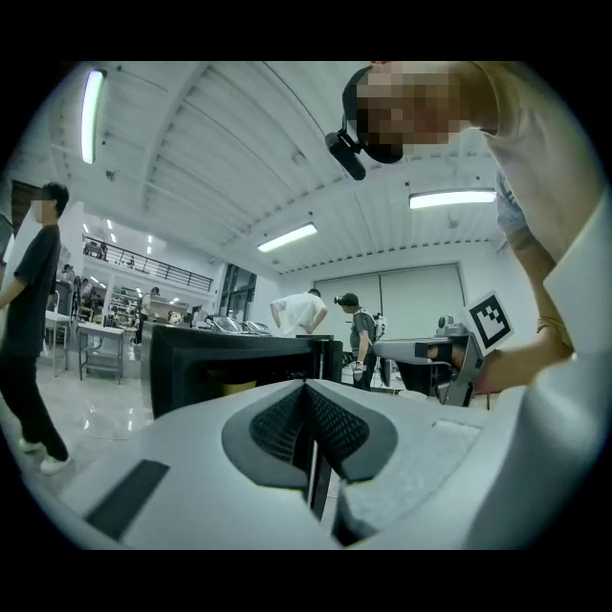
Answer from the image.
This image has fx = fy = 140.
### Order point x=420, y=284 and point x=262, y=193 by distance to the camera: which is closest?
Point x=262, y=193

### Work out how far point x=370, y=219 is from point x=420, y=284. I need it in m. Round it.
1.8 metres

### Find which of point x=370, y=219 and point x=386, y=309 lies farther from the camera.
Point x=386, y=309

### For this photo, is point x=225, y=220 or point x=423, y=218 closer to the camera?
Point x=423, y=218

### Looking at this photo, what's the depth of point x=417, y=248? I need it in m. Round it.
2.5 metres

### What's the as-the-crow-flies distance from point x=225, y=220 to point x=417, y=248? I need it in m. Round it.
3.8 metres

